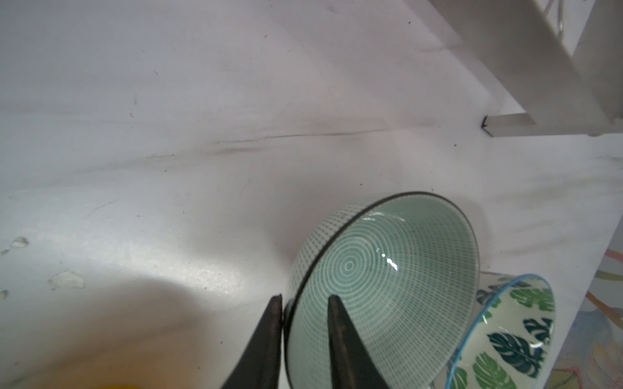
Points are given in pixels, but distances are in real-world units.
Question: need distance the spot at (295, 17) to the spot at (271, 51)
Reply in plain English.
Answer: Roughly 2.2 cm.

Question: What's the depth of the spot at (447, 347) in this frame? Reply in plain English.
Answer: The spot at (447, 347) sits about 11.9 cm away.

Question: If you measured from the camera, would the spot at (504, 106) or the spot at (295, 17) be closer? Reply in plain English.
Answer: I'd say the spot at (295, 17).

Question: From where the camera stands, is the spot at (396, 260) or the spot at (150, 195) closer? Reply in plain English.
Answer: The spot at (150, 195) is nearer the lens.

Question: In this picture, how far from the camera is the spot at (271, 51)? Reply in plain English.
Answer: I'd estimate 11.8 cm.

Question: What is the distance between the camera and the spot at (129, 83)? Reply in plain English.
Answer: I'd say 9.9 cm.

